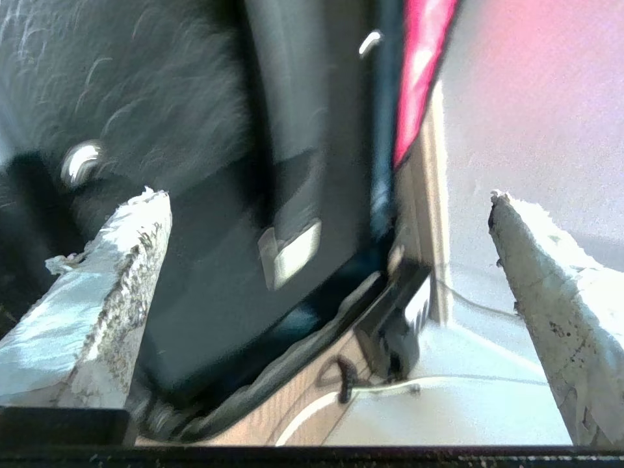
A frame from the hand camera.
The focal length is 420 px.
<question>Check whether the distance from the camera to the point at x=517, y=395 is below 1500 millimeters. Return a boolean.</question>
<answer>true</answer>
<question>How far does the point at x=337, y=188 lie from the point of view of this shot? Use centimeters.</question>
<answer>The distance from the camera to the point at x=337, y=188 is 27.0 centimeters.</answer>
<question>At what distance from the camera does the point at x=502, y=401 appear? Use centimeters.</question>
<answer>The range from the camera to the point at x=502, y=401 is 76.5 centimeters.</answer>
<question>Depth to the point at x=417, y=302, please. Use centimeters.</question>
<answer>The point at x=417, y=302 sits 73.5 centimeters from the camera.</answer>
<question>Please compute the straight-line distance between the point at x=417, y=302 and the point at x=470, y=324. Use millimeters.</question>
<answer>A straight line from the point at x=417, y=302 to the point at x=470, y=324 would be 144 millimeters long.</answer>
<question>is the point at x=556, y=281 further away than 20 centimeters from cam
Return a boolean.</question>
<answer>false</answer>
